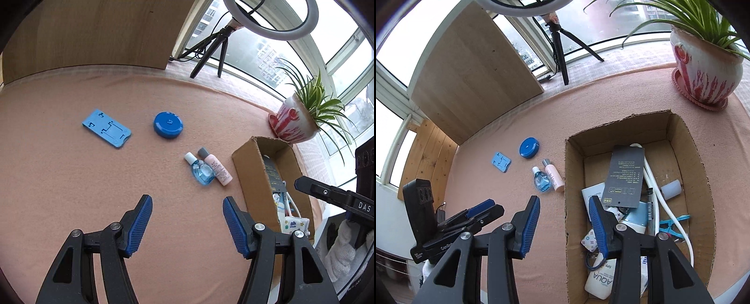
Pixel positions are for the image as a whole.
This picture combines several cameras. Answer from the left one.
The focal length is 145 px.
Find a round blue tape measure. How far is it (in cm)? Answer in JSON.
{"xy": [167, 124], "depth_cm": 22.6}
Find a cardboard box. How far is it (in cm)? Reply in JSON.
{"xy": [255, 178], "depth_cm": 21.7}
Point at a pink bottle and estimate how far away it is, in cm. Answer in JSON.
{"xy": [216, 167], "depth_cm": 22.4}
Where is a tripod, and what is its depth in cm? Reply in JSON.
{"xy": [210, 54], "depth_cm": 31.7}
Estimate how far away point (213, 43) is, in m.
0.30
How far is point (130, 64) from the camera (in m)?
0.28
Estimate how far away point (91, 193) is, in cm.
14.7
